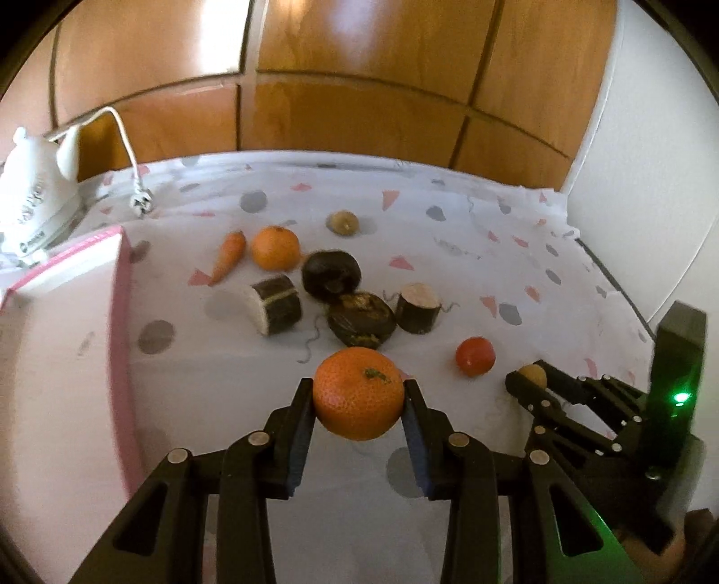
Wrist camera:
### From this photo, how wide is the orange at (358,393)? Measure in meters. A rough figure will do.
0.04

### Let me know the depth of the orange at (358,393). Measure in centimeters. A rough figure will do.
10

